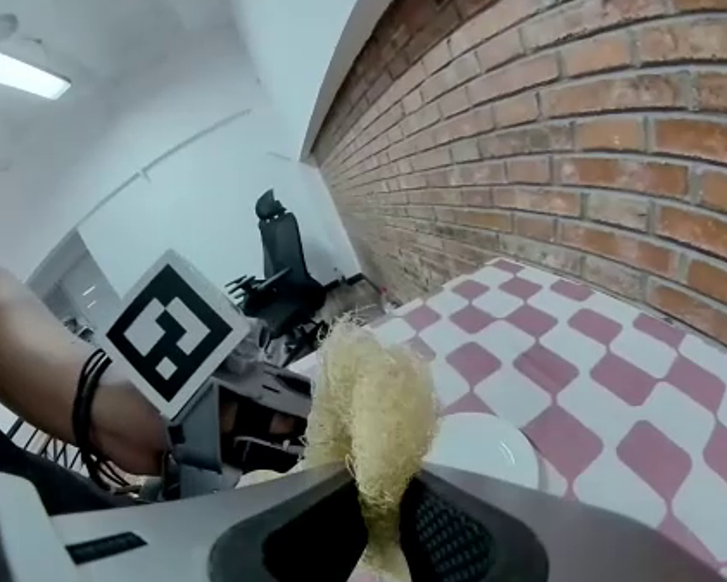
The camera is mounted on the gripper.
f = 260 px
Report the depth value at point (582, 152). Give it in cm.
32.2 centimeters
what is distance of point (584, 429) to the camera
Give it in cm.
20.8 centimeters
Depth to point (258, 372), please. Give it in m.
0.163 meters
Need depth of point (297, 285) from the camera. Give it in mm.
1775 millimeters
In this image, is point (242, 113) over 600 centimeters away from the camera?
no
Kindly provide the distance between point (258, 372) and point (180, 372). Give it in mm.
56 millimeters
